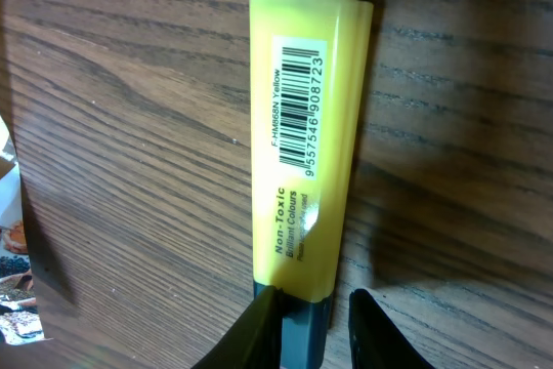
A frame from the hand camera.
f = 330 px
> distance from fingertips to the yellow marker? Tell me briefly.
7.1 cm.
